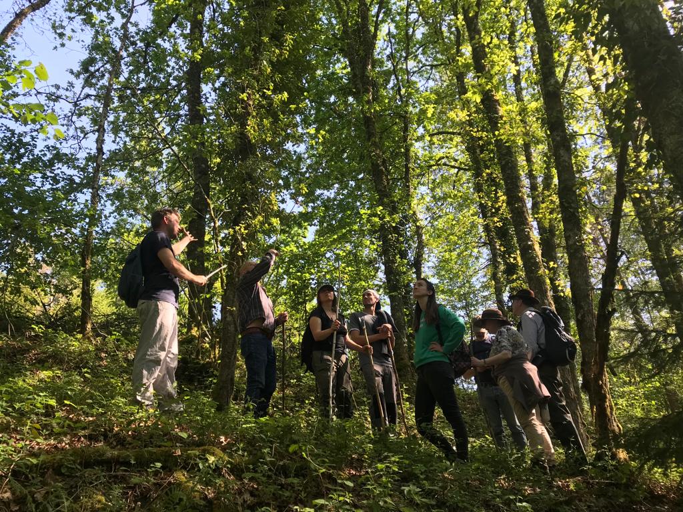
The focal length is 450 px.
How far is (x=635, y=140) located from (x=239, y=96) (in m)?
5.75

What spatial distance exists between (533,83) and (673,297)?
621 cm

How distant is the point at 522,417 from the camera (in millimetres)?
5086

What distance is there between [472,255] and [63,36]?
14735 mm

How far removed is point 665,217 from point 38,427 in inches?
223

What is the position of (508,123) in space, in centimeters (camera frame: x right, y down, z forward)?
(349, -277, 938)

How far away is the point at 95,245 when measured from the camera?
9359mm

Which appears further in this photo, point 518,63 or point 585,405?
point 585,405

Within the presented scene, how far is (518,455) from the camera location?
4.93 m

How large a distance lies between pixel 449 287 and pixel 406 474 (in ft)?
66.4

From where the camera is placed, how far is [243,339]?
559 centimetres

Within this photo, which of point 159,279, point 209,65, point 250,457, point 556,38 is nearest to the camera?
point 250,457

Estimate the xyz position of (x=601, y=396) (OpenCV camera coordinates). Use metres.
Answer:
(2.98, 1.61, 5.15)

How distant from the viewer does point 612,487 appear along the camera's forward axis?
4.39m

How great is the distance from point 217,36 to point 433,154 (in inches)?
373

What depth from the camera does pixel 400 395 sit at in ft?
21.5

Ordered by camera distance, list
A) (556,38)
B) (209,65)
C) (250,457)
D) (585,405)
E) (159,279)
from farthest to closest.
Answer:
(585,405) > (209,65) > (556,38) > (159,279) > (250,457)

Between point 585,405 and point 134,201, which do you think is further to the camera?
point 585,405

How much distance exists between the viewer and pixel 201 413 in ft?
13.9

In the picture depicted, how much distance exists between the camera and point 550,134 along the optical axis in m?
6.97

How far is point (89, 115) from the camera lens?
1142 centimetres

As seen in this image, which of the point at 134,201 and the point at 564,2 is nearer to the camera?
the point at 564,2

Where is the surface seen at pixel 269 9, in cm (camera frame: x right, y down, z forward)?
(-129, -444, 809)
